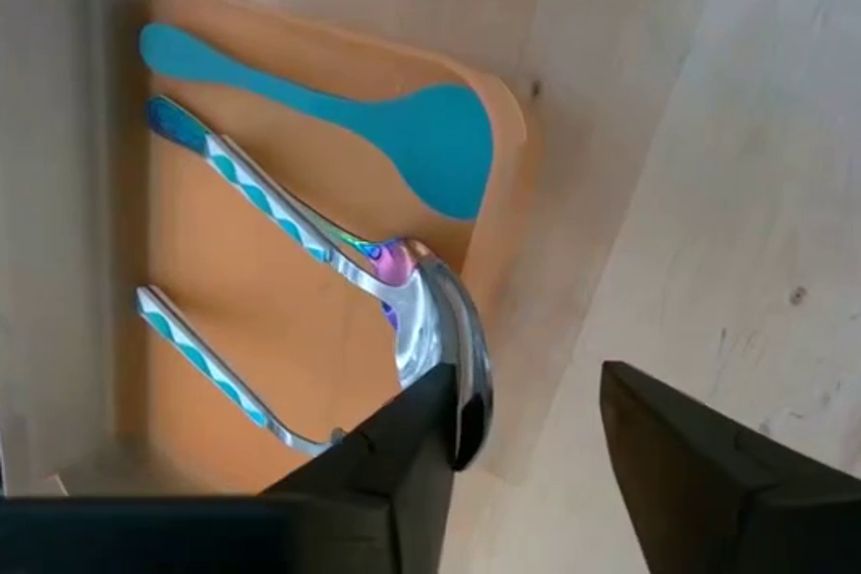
If a hook dragged the orange tray located at (278, 299) horizontally until it reached the nearer side edge of the picture, would it move left or right? left
If only the left half of the picture were kept, would the part of the orange tray located at (278, 299) be cropped out? no
